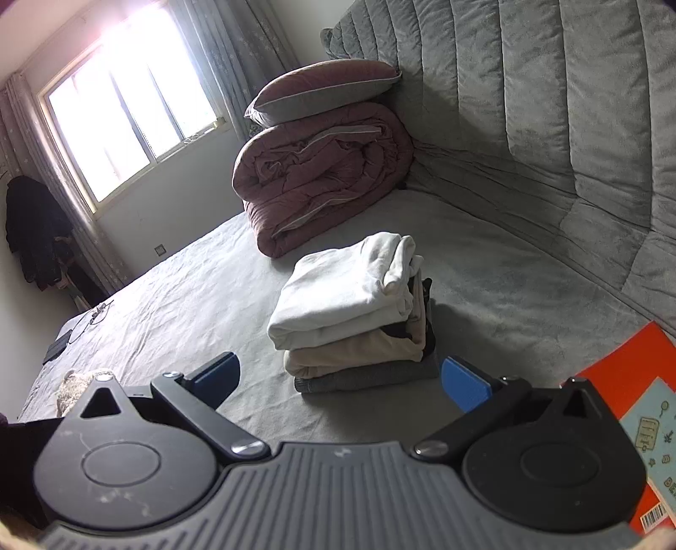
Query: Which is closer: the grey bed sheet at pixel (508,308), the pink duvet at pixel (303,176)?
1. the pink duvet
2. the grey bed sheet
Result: 2
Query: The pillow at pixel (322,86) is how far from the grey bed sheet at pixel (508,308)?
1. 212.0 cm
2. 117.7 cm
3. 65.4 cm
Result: 3
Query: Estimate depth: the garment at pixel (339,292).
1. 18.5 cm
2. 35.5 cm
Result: 2
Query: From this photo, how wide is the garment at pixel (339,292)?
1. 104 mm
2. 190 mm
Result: 2
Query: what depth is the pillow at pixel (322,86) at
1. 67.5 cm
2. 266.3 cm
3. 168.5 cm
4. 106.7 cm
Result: 1
